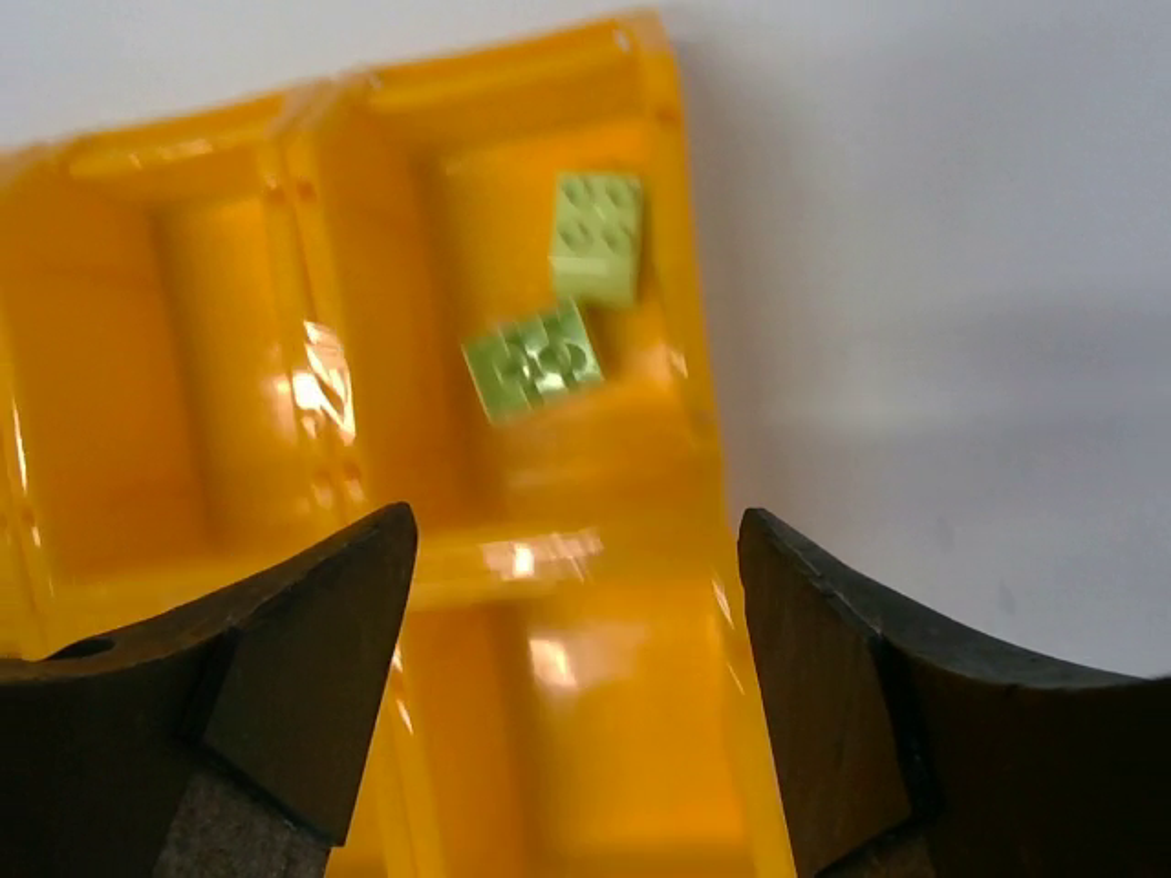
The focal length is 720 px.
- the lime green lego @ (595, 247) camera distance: 262 millimetres
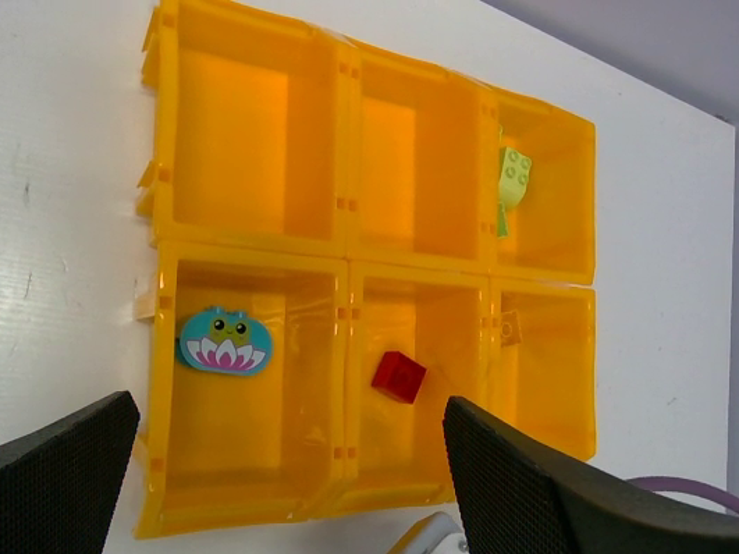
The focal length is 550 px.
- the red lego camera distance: 425 millimetres
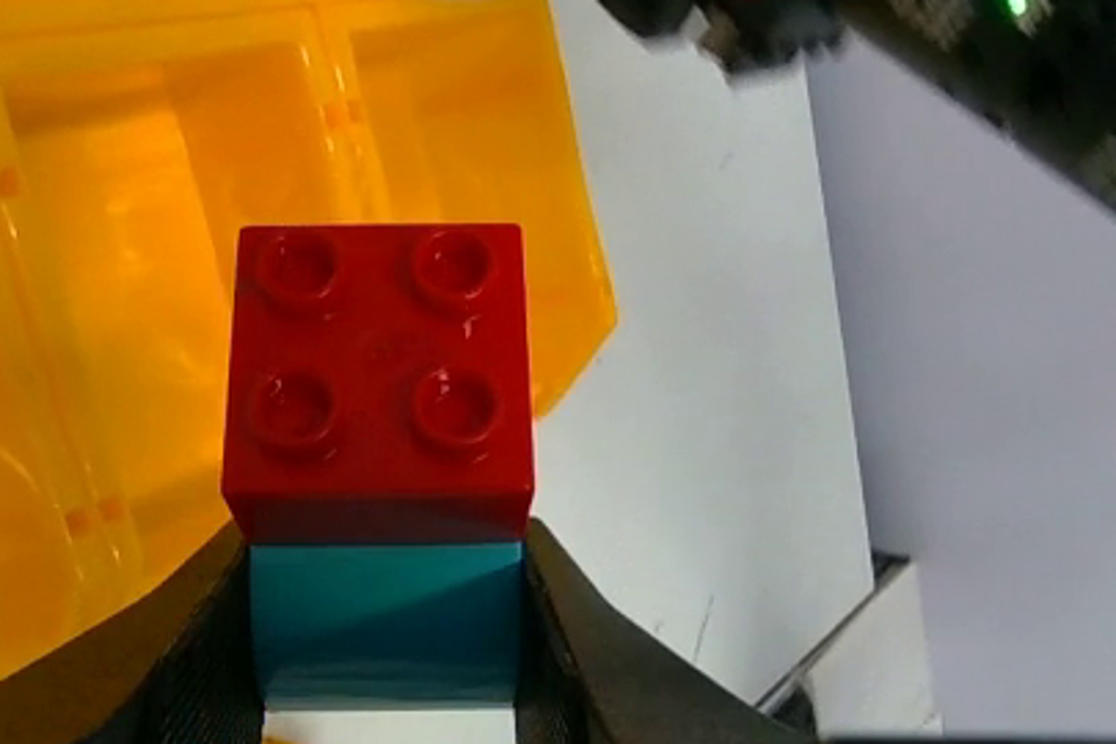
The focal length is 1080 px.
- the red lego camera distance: 112 millimetres
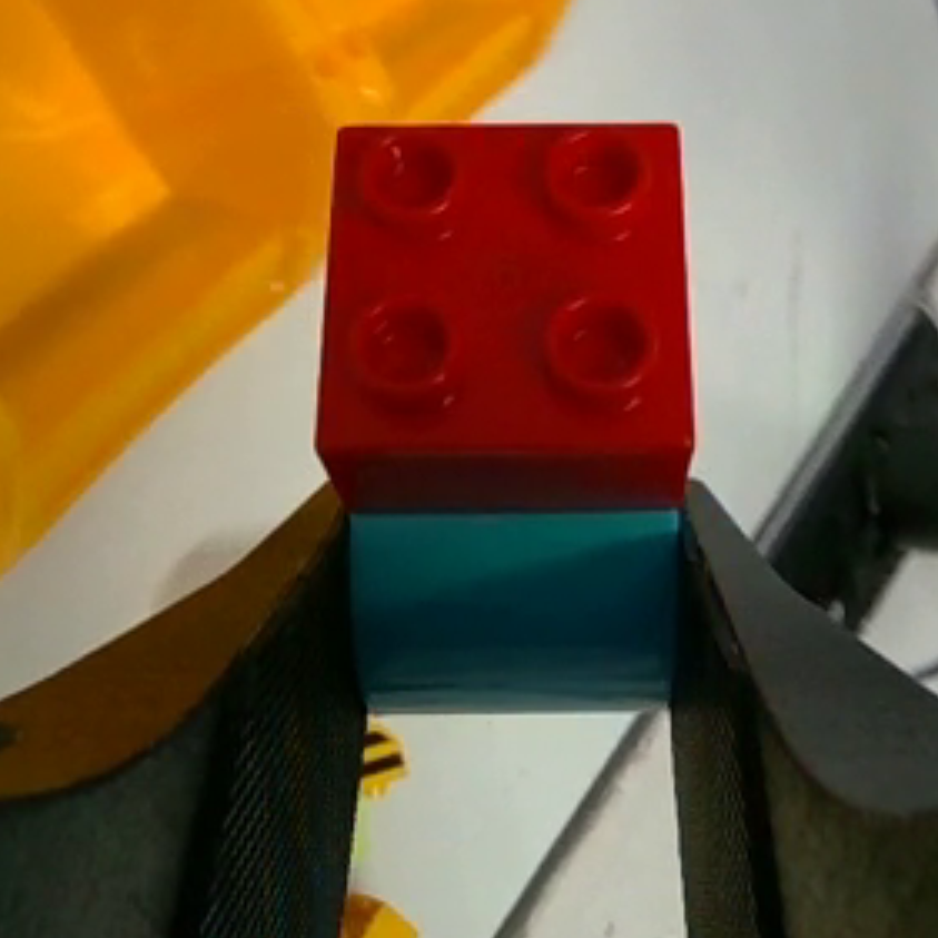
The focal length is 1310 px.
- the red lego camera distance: 111 millimetres
